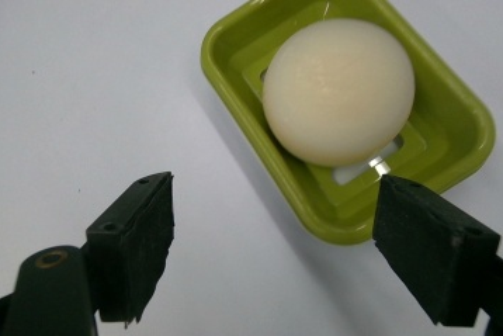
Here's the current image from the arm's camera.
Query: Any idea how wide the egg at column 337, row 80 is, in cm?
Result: Approximately 6.4 cm.
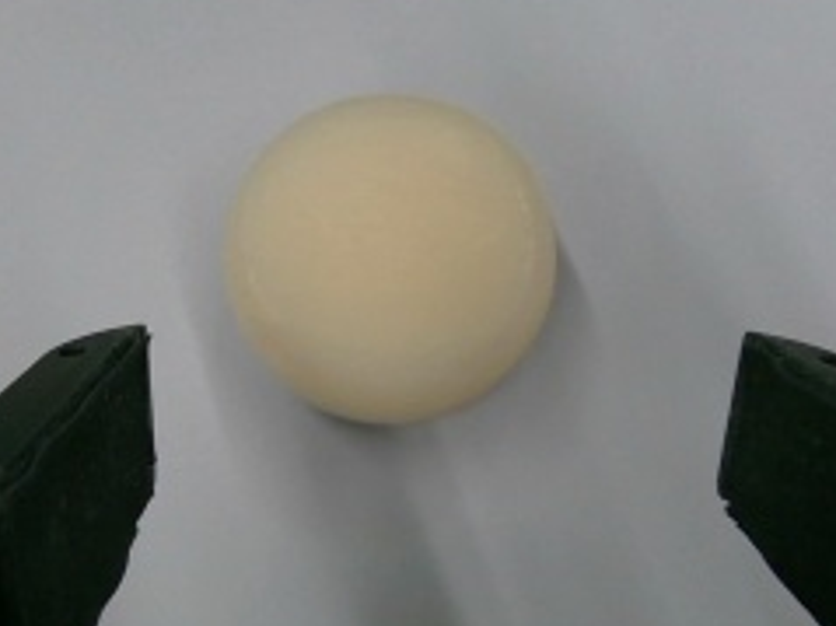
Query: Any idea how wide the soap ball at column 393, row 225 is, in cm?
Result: Approximately 6.3 cm.
